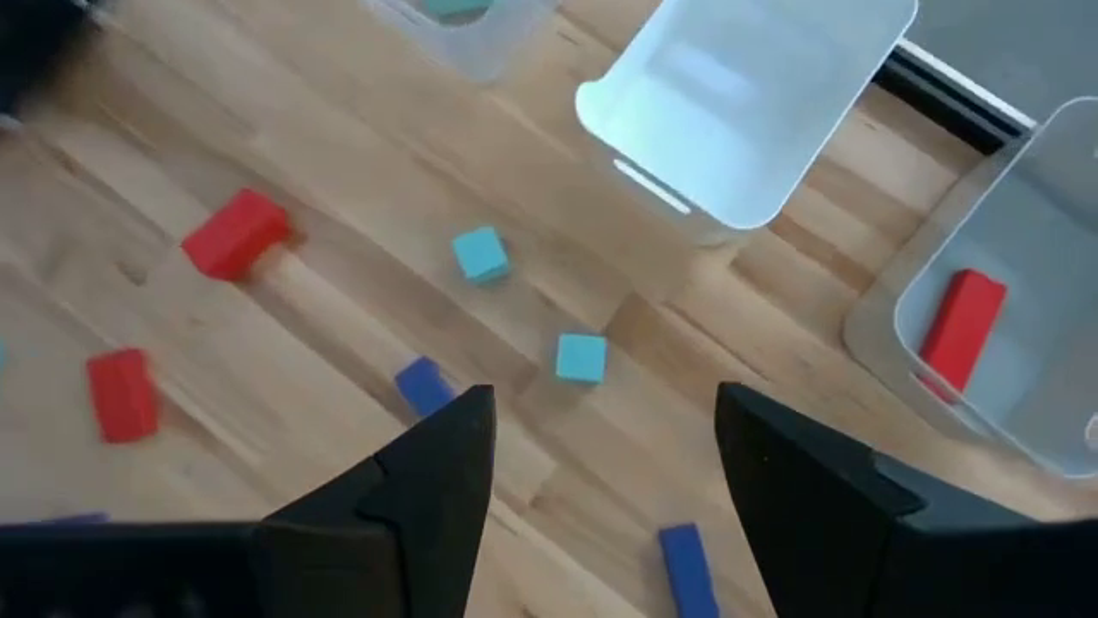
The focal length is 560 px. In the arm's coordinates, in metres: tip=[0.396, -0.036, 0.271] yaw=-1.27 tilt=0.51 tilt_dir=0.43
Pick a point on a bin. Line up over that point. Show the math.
Bin: pixel (1013, 225)
Where the gripper would land: (604, 397)
Error right in the picture ≈ 0.292 m
Error up in the picture ≈ 0.122 m
Picture right, in the arm's axes = (cos(yaw), sin(yaw)) = (cos(-1.27), sin(-1.27)) = (0.296, -0.955)
Picture up, in the arm's axes = (-sin(yaw), cos(yaw)) = (0.955, 0.296)
Move = error right * picture right + error up * picture up = 0.292 * (0.296, -0.955) + 0.122 * (0.955, 0.296) = (0.203, -0.243) m
Goal = tip + move = (0.396, -0.036) + (0.203, -0.243) = (0.599, -0.279) m
Length of the move = sqrt(0.203^2 + (-0.243)^2) = 0.317 m
Lined up to begin with (within 0.02 m)? 0.317 >= 0.02, so no
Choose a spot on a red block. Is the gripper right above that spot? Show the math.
Red block: pixel (246, 225)
Where the gripper would land: (604, 397)
Error right in the picture ≈ -0.244 m
Error up in the picture ≈ 0.113 m
Picture right, in the arm's axes = (cos(yaw), sin(yaw)) = (cos(-1.27), sin(-1.27)) = (0.296, -0.955)
Picture up, in the arm's axes = (-sin(yaw), cos(yaw)) = (0.955, 0.296)
Move = error right * picture right + error up * picture up = -0.244 * (0.296, -0.955) + 0.113 * (0.955, 0.296) = (0.036, 0.266) m
Goal = tip + move = (0.396, -0.036) + (0.036, 0.266) = (0.432, 0.230) m
Length of the move = sqrt(0.036^2 + 0.266^2) = 0.268 m
Lined up (within 0.02 m)? 0.268 >= 0.02, so no
